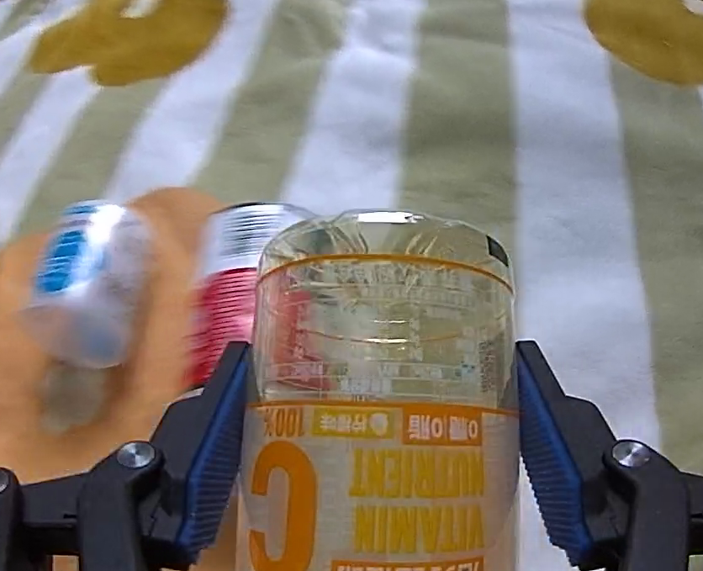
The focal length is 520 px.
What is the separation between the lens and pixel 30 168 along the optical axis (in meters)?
0.345

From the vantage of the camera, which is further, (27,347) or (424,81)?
(424,81)

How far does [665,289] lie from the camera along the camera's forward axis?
250 mm

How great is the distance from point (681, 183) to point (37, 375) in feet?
1.313

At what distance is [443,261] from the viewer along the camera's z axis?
0.102 metres

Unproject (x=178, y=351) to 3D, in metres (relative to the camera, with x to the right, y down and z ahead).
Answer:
(-0.088, 0.035, 0.254)

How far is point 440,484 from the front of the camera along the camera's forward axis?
8.6 centimetres

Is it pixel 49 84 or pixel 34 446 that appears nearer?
pixel 34 446

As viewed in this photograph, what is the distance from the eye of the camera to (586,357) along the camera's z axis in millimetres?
238

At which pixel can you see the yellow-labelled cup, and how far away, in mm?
(383,431), 88 mm

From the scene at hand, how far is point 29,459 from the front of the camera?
220 millimetres

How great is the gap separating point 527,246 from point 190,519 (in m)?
0.247

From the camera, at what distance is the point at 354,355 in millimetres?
94

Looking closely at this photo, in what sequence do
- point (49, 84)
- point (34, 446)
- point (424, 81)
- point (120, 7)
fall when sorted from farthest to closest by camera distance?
point (120, 7) → point (49, 84) → point (424, 81) → point (34, 446)

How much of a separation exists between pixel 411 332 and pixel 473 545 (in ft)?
0.137

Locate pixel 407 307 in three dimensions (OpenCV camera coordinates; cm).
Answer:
(1.0, 0.4, 9.7)

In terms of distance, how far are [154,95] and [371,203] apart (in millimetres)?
214

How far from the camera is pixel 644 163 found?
0.934 ft
